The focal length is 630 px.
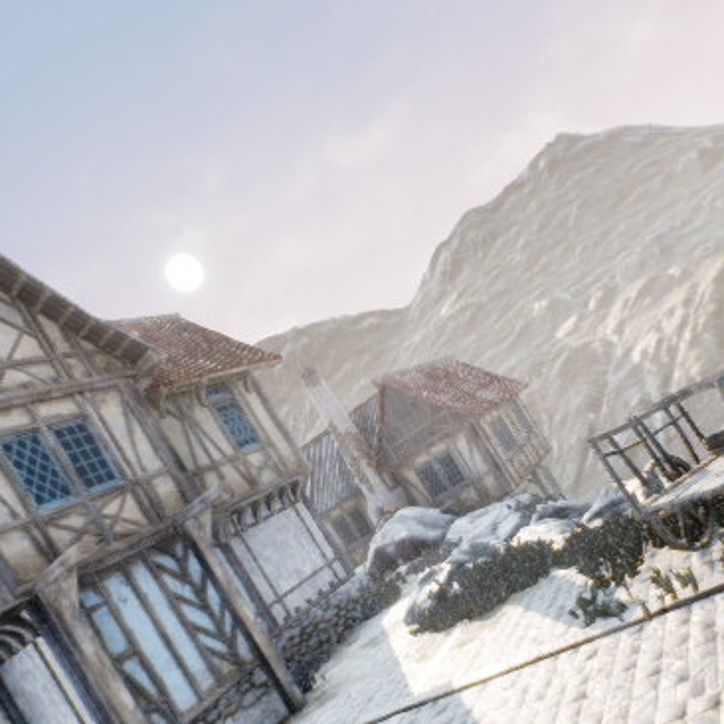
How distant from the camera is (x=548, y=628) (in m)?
7.41

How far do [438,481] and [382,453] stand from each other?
2.40 m

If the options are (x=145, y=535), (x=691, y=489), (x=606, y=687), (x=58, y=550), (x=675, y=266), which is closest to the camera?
(x=606, y=687)

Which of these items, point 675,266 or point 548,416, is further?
point 675,266

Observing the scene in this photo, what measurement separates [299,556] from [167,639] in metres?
5.34

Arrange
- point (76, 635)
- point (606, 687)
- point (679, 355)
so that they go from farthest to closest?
1. point (679, 355)
2. point (76, 635)
3. point (606, 687)

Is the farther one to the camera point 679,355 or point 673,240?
point 673,240

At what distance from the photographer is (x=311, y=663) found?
43.5 feet

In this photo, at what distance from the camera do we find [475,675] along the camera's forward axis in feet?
23.5

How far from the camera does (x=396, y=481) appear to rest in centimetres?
2399

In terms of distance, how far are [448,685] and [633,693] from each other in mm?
3069

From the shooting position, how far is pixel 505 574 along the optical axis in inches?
406

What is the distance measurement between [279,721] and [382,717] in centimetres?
391

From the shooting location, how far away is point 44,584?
909cm

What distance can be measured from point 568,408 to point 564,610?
4953 centimetres

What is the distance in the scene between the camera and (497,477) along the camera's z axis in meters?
22.0

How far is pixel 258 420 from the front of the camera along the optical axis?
53.0ft

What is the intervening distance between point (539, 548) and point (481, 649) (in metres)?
2.83

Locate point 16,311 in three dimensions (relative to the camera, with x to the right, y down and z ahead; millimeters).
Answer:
(-6048, -772, 11962)

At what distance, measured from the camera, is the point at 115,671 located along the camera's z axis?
8.98 meters

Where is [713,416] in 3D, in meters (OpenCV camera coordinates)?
(23.61, 3.75, 40.67)

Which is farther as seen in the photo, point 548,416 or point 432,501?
point 548,416

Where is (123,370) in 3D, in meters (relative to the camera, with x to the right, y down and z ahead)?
(-4.57, 0.28, 12.79)
